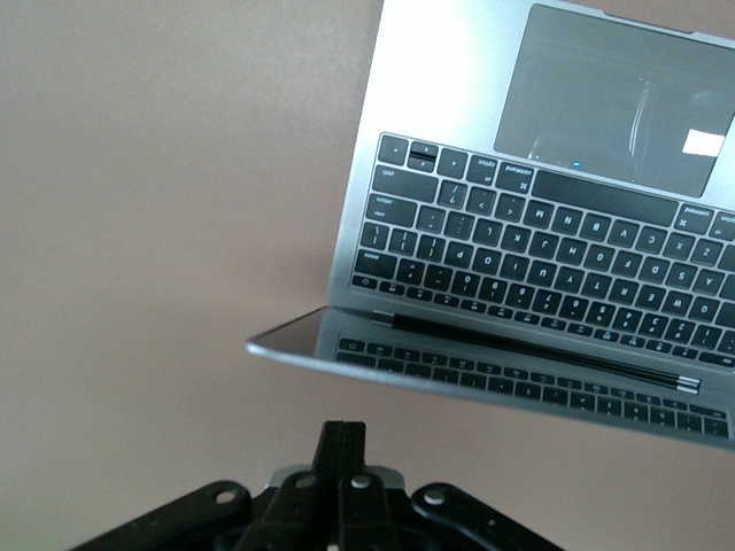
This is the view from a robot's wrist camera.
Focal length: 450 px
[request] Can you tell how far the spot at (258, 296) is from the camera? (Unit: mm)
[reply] 312 mm, roughly.
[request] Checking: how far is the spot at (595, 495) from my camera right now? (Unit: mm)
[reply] Maybe 342 mm.
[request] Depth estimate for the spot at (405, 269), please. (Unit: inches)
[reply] Estimated at 11.7 in.
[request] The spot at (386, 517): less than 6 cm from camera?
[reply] No
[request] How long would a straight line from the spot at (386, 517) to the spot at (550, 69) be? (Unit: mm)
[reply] I get 263 mm.
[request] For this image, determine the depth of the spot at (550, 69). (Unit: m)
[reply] That's 0.262 m.
